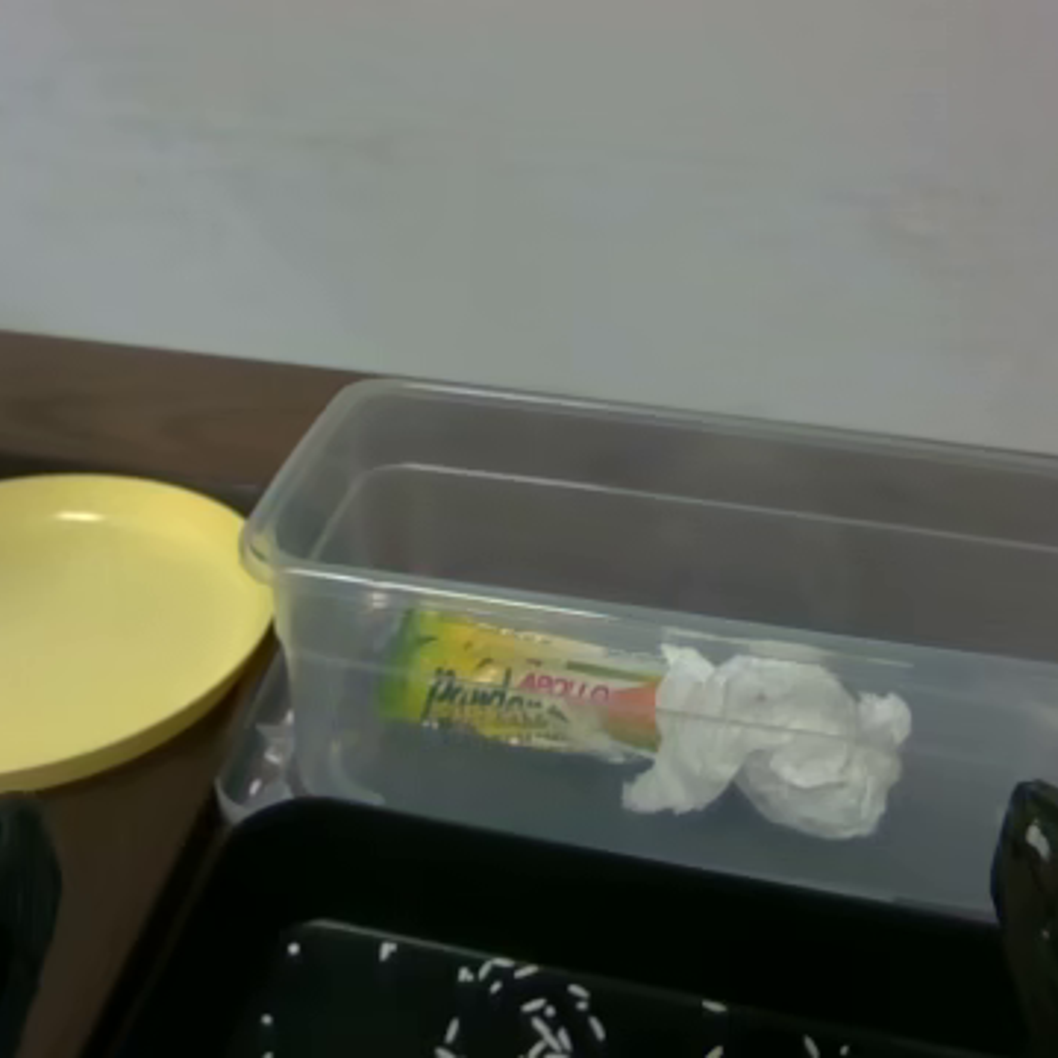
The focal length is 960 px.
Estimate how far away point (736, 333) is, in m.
0.587
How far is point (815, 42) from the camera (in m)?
0.508
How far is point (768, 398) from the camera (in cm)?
60.4
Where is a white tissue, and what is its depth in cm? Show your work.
Pixel: (765, 730)
Endpoints: (659, 729), (898, 760)
Apparent size = √((898 − 659)² + (760 − 729)²) = 241 px
Physical size ≈ 6.5 cm
Distance = focal length × physical size ÷ apparent size = 960 × 6.5 ÷ 241 = 25.9 cm
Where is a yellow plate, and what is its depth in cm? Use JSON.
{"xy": [16, 630], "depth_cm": 36.5}
